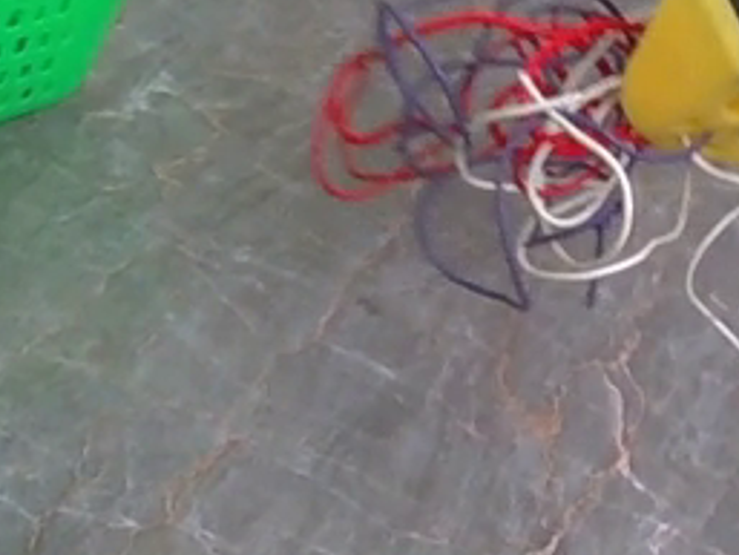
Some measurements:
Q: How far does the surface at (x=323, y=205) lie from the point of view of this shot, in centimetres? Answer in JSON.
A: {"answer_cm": 36.3}
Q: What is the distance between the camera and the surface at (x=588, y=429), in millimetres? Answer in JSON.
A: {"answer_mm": 337}
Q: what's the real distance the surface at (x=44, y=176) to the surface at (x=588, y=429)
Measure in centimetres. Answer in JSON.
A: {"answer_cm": 17.7}
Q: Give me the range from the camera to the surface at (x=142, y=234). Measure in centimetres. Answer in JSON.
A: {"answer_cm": 33.3}
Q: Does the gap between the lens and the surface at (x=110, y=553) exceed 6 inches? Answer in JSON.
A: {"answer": true}
